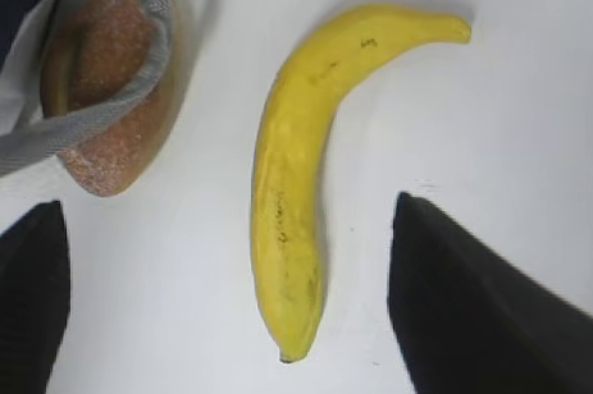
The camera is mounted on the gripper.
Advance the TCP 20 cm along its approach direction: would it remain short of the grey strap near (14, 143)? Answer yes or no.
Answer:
No.
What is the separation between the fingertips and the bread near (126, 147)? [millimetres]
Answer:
208
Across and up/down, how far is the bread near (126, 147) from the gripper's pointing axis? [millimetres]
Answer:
49 left, then 76 down
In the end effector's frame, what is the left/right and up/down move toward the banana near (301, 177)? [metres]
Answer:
0.041 right, then 0.090 down
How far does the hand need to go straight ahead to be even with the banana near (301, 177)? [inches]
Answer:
7.0
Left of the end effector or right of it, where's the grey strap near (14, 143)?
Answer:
left
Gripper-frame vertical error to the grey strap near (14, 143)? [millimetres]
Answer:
42 down
